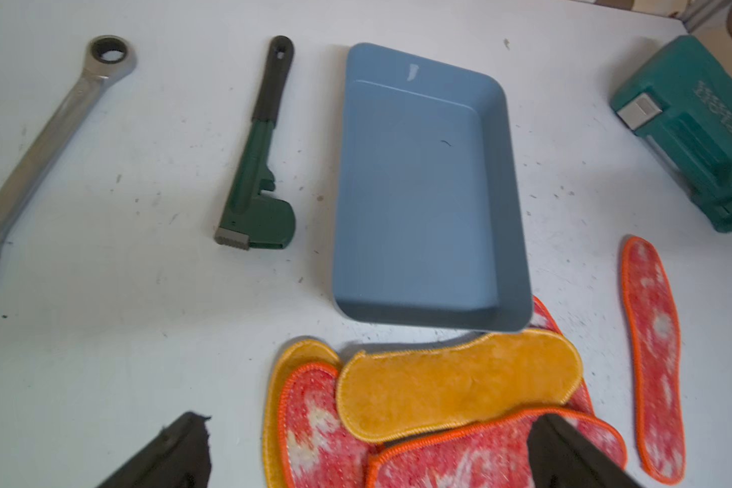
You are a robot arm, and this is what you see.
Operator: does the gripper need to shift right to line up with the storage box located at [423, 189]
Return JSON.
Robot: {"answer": true}
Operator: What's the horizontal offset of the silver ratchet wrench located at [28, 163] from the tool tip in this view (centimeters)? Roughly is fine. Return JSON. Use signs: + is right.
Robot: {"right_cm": -27}
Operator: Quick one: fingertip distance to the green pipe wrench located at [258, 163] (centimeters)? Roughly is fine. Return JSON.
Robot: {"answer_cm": 26}
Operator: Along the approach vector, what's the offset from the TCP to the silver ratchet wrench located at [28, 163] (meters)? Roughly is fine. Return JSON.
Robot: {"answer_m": 0.20}
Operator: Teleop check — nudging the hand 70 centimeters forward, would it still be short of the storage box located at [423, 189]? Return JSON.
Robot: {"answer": false}
